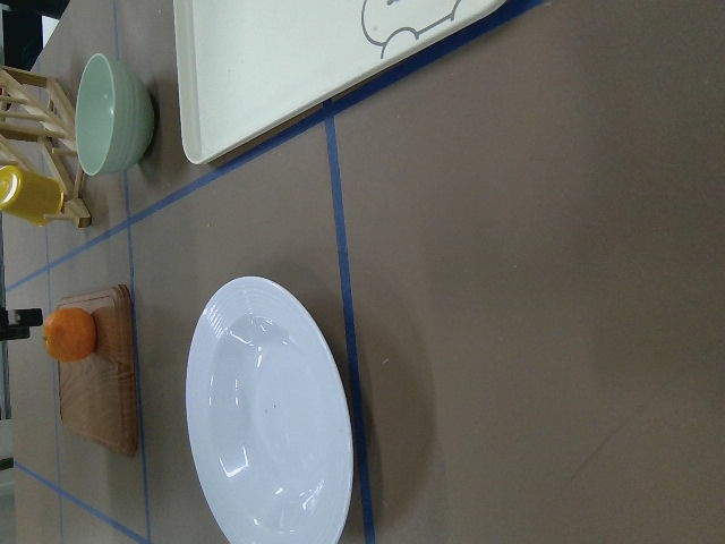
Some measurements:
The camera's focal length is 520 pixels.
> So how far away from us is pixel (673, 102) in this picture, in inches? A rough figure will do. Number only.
9
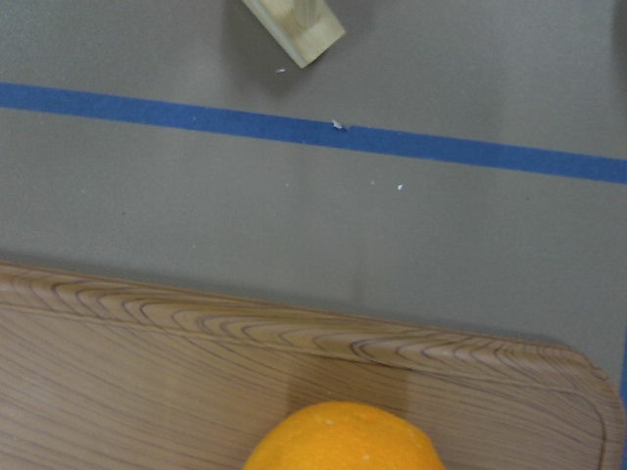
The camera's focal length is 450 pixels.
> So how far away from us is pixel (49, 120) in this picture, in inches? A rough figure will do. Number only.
7
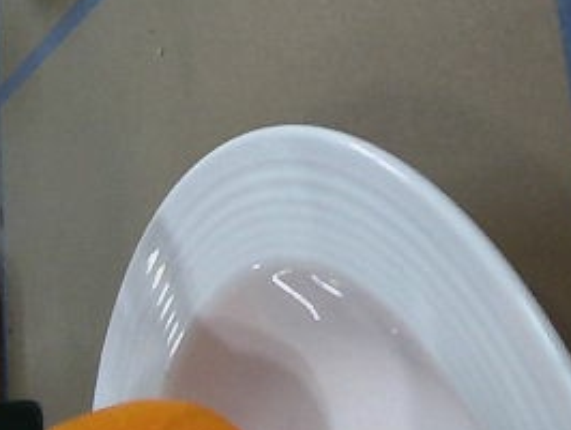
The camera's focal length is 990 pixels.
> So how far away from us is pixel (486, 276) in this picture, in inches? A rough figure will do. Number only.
6
